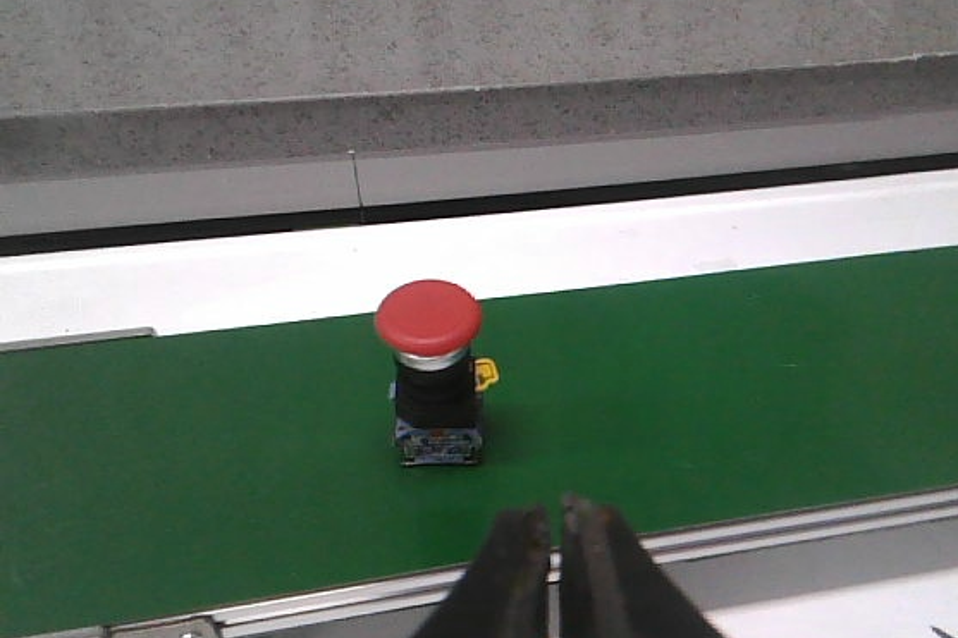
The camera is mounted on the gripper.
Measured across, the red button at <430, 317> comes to 3.7 cm.
